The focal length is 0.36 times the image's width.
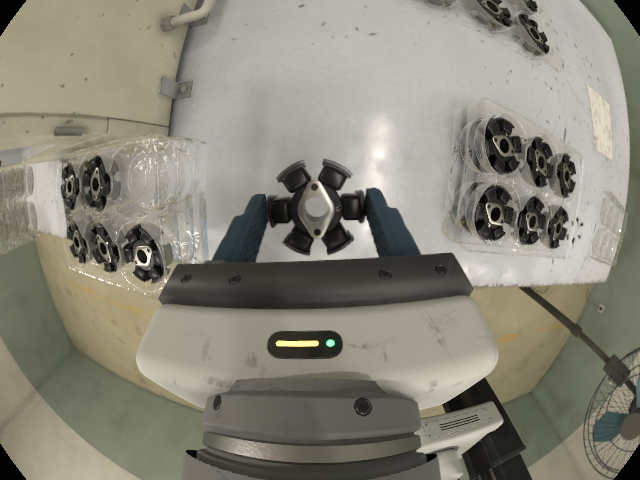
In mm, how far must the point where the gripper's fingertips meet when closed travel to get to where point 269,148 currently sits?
132

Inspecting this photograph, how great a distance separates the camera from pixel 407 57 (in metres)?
0.208

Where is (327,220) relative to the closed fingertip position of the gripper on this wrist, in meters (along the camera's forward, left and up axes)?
(-0.007, -0.008, -0.014)

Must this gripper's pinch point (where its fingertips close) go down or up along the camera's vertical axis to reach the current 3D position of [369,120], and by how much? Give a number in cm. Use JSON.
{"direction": "up", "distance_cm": 11.2}

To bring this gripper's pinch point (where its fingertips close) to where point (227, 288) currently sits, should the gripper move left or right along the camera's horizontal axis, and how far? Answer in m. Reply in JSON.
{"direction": "left", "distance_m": 0.028}

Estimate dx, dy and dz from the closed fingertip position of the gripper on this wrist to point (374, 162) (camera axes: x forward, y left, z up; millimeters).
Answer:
(91, -67, 64)

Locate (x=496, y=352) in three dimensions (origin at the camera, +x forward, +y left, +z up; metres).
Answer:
(0.044, -0.049, -0.031)

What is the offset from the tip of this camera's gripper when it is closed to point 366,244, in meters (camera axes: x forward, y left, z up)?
(0.123, -0.061, -0.033)

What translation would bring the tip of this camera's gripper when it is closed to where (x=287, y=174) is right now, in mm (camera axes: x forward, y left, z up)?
(-17, 18, 16)

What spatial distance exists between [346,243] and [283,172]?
0.214ft

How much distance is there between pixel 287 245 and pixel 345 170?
6.5 cm

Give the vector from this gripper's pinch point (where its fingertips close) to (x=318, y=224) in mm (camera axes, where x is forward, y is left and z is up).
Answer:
(-6, -2, -16)

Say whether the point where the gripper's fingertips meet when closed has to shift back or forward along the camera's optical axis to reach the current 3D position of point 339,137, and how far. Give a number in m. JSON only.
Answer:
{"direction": "forward", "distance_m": 0.083}

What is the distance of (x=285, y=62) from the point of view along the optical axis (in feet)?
0.707

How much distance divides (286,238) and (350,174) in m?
0.064

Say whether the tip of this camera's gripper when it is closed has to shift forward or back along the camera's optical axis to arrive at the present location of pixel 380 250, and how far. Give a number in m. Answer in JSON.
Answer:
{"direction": "back", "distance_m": 0.041}

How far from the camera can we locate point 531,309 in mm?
1256

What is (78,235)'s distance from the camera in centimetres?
19.4

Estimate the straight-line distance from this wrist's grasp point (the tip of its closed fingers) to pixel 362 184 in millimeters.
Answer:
119

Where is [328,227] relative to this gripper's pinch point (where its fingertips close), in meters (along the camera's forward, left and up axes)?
(-0.003, -0.009, -0.018)
